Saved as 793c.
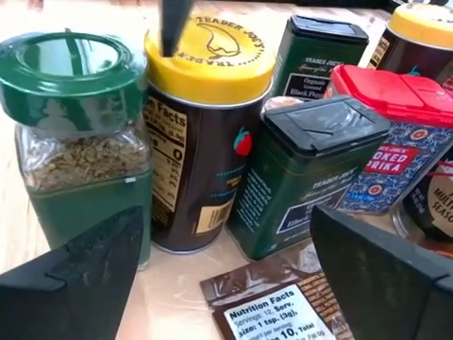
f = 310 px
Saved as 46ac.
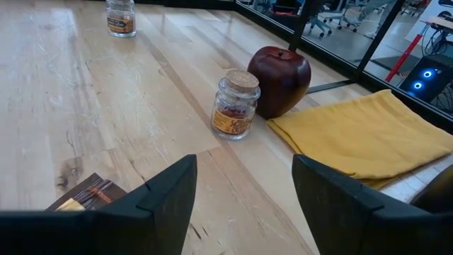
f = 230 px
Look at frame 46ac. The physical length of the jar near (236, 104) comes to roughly 7cm.
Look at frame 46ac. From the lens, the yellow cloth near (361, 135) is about 27cm away.
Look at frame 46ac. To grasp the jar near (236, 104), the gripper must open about 4cm.
